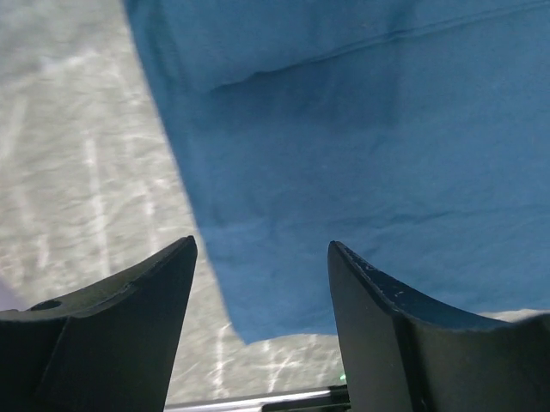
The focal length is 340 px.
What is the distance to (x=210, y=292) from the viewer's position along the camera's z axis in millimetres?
279

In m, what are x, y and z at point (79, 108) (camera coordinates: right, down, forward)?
(-0.113, -0.058, 0.194)

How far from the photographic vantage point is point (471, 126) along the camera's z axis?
0.656ft

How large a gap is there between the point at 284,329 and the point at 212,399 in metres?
0.15

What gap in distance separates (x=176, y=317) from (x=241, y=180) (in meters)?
0.11

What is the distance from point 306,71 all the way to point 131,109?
0.336 ft

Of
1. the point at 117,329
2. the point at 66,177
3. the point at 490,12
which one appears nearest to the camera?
the point at 117,329

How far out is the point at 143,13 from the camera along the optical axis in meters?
0.17

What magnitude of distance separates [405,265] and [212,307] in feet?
0.54

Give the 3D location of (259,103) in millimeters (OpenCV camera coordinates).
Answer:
(-8, -60, 192)

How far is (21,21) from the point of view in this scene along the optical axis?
0.17 metres

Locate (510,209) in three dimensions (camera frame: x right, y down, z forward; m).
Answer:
(0.166, 0.001, 0.233)

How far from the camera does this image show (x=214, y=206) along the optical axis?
0.759ft

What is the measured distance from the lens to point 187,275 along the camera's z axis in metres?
0.14

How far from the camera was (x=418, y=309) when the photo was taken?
76mm

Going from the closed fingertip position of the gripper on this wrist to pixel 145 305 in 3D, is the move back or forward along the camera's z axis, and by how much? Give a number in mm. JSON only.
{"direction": "back", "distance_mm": 54}

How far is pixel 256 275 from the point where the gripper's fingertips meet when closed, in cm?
12.3

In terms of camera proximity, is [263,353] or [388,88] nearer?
[388,88]

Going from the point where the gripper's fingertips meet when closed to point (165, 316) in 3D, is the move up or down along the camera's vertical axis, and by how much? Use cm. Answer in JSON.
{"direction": "down", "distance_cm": 1.8}

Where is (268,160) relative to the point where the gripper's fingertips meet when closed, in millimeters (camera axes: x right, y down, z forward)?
(3, -47, 63)

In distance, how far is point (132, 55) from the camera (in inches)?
7.04

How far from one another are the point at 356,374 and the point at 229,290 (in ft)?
0.62

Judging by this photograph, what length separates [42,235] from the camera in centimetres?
24.5

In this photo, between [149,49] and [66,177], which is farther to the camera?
[66,177]

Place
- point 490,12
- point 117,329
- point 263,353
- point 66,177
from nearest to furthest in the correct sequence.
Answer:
1. point 117,329
2. point 490,12
3. point 66,177
4. point 263,353

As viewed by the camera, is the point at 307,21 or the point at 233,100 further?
the point at 233,100

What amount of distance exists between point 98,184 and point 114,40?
0.302 ft
